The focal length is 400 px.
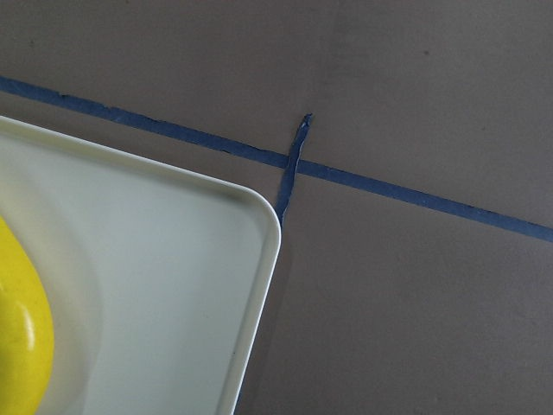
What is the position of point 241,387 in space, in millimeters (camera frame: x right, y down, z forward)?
(-24, 121, 274)

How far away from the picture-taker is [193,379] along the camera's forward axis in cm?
26.9

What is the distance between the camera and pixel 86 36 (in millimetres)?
284

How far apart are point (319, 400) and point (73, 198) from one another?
0.716 ft

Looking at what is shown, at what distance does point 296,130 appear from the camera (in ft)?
0.961

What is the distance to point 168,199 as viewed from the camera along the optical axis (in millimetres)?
277

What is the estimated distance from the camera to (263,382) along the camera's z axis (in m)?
0.276

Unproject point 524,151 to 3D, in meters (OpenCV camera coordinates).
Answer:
(0.190, -0.045, 0.309)

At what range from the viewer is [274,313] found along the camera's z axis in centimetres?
28.0

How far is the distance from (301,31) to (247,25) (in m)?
0.040

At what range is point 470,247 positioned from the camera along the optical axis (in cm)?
29.8

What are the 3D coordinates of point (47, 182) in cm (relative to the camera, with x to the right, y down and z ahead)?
(-15.5, -1.8, 27.1)

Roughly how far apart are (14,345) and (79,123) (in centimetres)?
14.7

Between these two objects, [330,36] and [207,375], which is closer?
[207,375]

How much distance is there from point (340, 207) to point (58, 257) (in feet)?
0.642

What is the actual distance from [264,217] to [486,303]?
0.176 m

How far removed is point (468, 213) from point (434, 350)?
4.10 inches

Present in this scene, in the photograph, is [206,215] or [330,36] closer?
[206,215]

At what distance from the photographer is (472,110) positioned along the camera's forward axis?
307 millimetres

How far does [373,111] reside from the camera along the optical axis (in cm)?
30.0
